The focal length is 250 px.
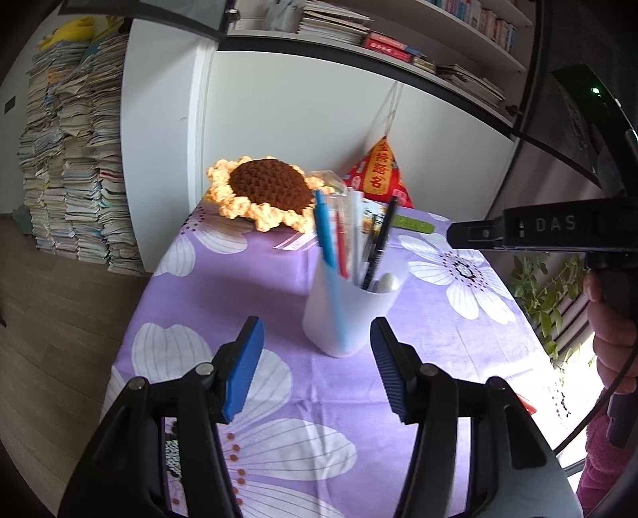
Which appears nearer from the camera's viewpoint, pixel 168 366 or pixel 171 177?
pixel 168 366

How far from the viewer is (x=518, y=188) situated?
707 millimetres

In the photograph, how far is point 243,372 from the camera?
0.08 m

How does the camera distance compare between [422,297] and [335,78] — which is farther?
[335,78]

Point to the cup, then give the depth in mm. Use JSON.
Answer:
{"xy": [351, 315], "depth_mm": 181}

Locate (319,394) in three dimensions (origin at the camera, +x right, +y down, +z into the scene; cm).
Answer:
(-0.1, 11.4, 18.5)

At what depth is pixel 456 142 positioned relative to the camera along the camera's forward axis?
0.64m

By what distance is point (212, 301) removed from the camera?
9.28 inches

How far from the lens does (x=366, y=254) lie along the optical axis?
208mm

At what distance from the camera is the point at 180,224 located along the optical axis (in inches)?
26.20

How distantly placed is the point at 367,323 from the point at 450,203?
0.78 meters

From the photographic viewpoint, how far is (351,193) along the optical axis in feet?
0.61

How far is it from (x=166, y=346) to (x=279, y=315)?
118mm

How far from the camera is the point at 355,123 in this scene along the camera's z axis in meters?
0.59

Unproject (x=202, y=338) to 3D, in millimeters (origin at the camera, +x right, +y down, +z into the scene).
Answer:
(-109, 72, 200)

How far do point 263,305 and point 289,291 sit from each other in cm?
3.6

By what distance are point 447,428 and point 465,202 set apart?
3.074ft

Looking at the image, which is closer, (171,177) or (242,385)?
(242,385)
